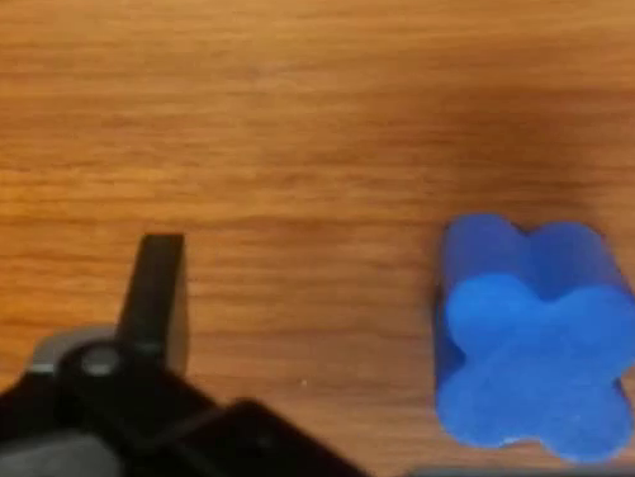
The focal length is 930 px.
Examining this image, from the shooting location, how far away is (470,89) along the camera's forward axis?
0.216 metres

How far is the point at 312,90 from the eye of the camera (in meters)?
0.220

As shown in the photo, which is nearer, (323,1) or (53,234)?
(323,1)

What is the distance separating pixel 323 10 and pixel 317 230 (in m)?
0.053

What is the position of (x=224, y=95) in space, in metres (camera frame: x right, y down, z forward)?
(-0.022, -0.035, 0.222)

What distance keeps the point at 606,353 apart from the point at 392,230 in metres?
0.060

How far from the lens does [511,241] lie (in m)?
0.212

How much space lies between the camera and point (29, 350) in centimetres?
24.7

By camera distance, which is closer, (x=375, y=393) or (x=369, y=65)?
(x=369, y=65)

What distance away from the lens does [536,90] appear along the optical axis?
0.705 ft

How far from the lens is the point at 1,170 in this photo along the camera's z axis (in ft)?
0.765

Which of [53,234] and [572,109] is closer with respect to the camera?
[572,109]

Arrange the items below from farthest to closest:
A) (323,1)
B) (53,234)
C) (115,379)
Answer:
(53,234), (323,1), (115,379)

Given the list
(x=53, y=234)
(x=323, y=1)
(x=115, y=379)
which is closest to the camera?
(x=115, y=379)

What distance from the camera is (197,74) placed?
221 mm

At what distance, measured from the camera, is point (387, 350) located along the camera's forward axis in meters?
0.238

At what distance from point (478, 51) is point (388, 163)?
0.110 feet

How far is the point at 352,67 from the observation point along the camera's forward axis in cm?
21.7

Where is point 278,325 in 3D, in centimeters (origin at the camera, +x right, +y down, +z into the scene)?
(-1.0, 2.2, 23.9)

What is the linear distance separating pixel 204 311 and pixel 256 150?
0.045m

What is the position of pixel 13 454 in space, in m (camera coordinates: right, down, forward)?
(-0.035, 0.025, 0.109)

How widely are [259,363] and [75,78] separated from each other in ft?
0.282

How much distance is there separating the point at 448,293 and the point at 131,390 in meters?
0.103
